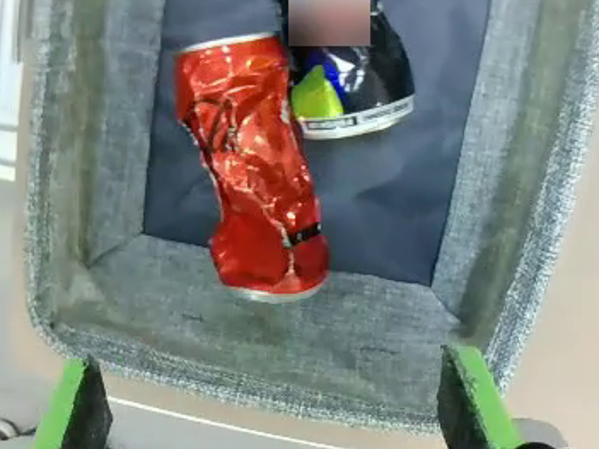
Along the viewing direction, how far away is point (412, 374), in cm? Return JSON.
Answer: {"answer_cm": 28.8}
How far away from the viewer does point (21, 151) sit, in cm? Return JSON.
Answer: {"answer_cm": 29.0}
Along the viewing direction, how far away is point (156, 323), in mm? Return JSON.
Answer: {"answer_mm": 292}
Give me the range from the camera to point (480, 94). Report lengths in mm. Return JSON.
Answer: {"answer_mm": 293}
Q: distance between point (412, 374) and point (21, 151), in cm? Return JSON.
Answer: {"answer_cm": 22.3}
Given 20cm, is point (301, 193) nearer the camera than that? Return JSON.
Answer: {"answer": false}
